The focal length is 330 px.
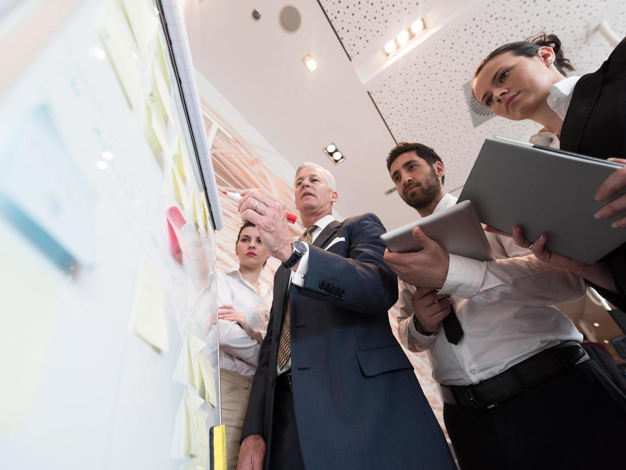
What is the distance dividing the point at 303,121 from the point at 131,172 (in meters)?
2.61

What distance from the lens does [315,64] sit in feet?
7.88

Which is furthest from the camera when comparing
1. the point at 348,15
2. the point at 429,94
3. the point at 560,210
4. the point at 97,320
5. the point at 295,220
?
the point at 429,94

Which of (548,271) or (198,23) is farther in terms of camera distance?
(198,23)

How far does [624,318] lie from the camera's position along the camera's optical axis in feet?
6.41

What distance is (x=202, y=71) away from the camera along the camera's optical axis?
2.44 meters

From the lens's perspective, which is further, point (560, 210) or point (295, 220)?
point (295, 220)

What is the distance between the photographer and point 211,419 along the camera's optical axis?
0.55 m

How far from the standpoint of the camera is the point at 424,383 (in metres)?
3.12

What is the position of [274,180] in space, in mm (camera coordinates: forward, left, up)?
(2742, 318, 456)

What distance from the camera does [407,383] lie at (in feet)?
2.80

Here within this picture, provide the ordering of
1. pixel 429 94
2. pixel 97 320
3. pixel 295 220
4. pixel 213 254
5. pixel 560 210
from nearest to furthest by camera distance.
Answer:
pixel 97 320 → pixel 560 210 → pixel 213 254 → pixel 295 220 → pixel 429 94

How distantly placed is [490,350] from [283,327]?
2.07 feet

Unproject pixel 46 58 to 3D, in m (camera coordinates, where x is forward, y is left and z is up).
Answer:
(0.21, 0.17, 0.11)

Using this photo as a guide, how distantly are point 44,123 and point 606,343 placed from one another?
5.70 metres

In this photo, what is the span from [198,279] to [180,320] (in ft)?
0.62

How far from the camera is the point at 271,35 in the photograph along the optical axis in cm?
226

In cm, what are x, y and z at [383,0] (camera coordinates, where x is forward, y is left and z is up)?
(202, -44, 143)

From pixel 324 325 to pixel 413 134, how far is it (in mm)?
2290

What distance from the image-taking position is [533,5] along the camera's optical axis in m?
2.03

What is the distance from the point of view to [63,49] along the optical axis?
0.23 m

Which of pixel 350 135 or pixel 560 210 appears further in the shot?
pixel 350 135

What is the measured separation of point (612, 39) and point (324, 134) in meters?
2.03
